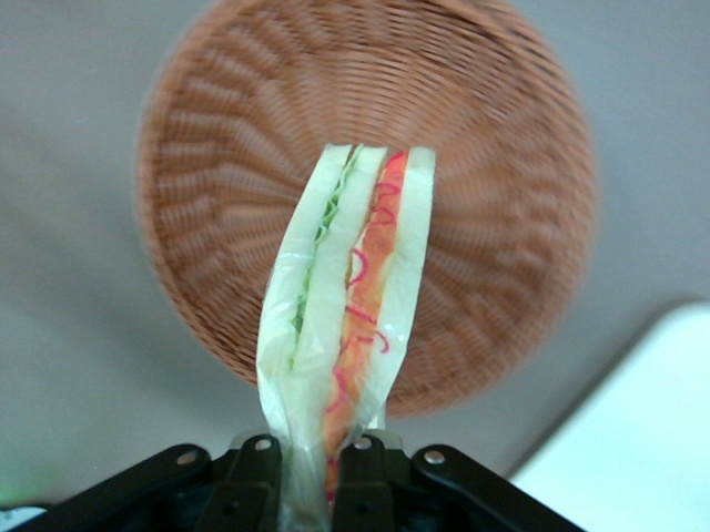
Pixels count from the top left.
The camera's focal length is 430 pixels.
the point at (244, 59) depth = 11 inches
lens-to-point at (220, 243) distance = 13 inches
the point at (66, 347) camera distance = 16 inches
camera-to-point at (485, 347) distance = 12 inches
the point at (80, 319) distance to camera = 16 inches
farther of the point at (97, 501) and the point at (577, 505) = the point at (577, 505)
true distance the point at (485, 347) to the point at (244, 59) = 10 inches
